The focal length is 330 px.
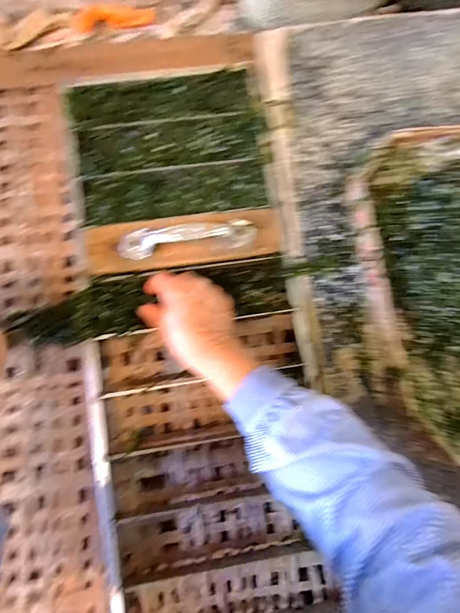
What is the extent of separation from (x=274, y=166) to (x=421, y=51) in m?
0.24

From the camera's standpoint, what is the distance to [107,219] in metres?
0.38

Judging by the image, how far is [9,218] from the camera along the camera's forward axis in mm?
399

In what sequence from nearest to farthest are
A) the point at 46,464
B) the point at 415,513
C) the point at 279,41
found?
the point at 415,513, the point at 46,464, the point at 279,41

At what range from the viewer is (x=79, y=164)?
0.39 m

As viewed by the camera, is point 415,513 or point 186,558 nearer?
point 415,513

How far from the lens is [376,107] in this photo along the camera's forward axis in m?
0.40

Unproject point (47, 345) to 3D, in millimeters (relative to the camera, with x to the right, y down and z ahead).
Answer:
(-208, 44, 374)

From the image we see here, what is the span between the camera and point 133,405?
0.37 meters

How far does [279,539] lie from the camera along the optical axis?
363mm

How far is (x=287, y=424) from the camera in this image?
0.832 ft

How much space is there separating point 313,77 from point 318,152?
96mm

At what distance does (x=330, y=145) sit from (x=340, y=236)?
0.373 ft

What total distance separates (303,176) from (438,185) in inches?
5.62

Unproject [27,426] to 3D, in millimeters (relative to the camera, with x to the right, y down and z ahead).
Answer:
(-222, 132, 362)

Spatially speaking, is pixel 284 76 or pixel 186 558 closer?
pixel 186 558

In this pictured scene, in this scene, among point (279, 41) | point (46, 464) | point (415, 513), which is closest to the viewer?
point (415, 513)

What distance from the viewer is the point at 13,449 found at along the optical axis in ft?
1.17

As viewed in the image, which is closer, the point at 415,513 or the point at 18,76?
the point at 415,513

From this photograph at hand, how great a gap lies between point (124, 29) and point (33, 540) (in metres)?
0.69

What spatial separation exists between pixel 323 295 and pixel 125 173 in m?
0.28

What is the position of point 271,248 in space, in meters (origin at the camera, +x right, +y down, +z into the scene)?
(0.047, -0.067, 0.380)

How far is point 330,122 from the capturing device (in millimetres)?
397
